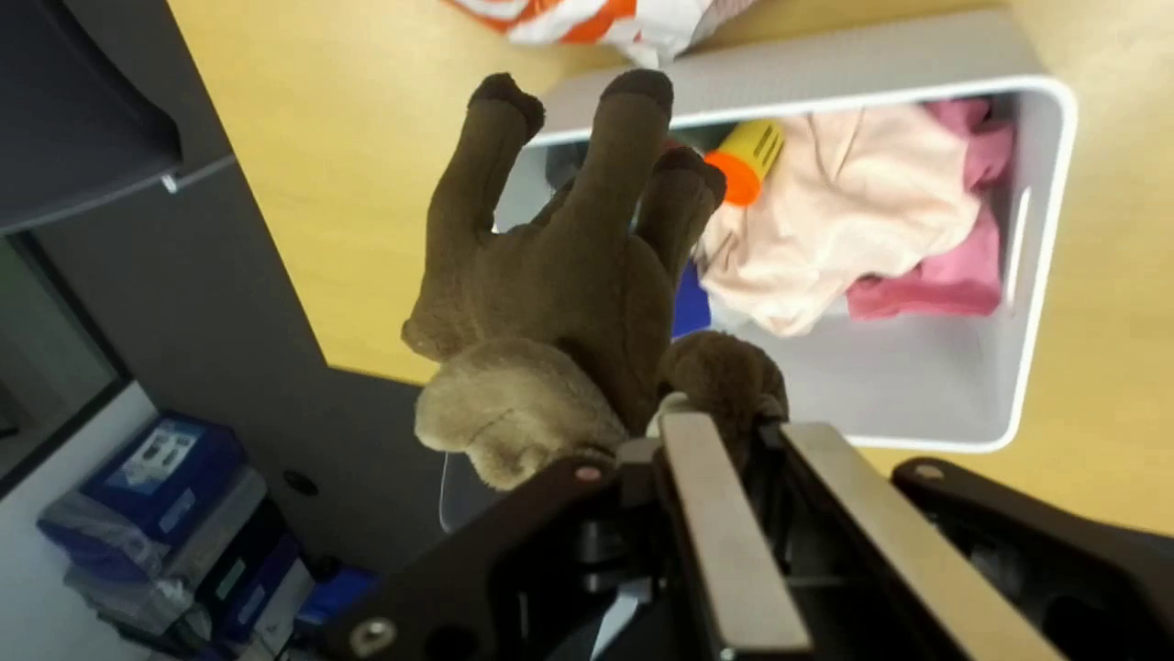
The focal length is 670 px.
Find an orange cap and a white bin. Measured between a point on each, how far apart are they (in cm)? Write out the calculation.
Orange cap: pixel (739, 180), depth ~ 49.0 cm
White bin: pixel (1036, 275), depth ~ 42.3 cm
Difference in the image plane ~ 18.7 cm
Depth difference = 49.0 - 42.3 = 6.7 cm
Distance = sqrt(difference in the image plane**2 + depth difference**2) = sqrt(18.7**2 + 6.7**2) = 19.9 cm
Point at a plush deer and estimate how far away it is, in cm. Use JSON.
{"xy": [560, 275], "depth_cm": 18.1}
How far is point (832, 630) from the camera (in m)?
0.083
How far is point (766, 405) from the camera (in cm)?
15.4
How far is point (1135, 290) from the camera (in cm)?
56.5
